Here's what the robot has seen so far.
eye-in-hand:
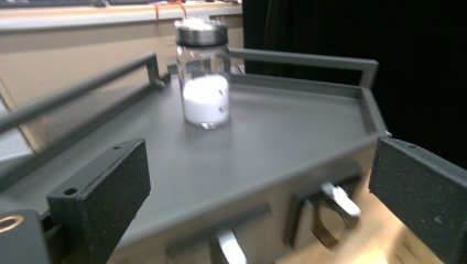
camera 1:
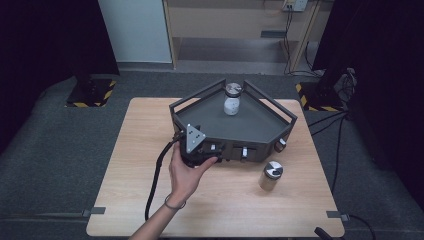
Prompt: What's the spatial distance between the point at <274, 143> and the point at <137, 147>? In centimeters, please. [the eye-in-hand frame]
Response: roughly 20.3 cm

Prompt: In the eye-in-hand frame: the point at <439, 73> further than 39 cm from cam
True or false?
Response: true

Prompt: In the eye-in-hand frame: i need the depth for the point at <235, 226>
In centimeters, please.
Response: roughly 18.0 cm

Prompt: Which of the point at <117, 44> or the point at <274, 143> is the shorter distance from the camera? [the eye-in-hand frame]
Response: the point at <274, 143>

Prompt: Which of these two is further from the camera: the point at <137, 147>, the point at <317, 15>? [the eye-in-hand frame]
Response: the point at <317, 15>

